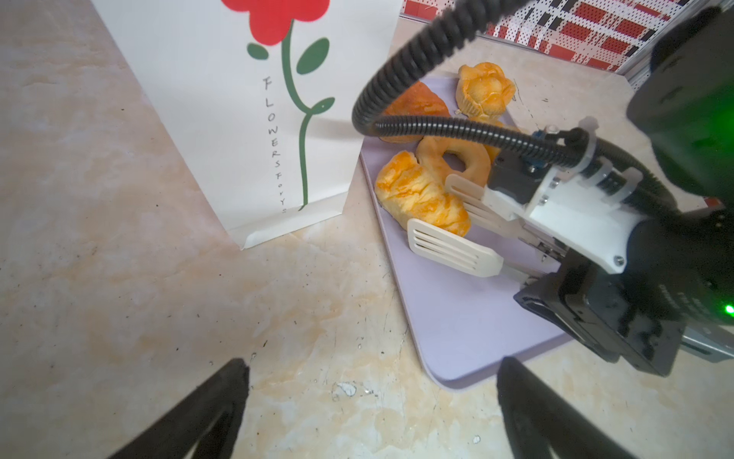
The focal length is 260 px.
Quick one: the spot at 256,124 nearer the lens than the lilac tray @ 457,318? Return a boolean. true
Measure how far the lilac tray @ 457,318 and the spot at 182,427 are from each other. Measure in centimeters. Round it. 25 centimeters
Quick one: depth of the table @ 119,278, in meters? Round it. 0.21 meters
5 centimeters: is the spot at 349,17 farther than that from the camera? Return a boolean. true
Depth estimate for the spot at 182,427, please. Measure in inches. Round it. 3 inches
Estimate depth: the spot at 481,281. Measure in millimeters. 294 millimeters
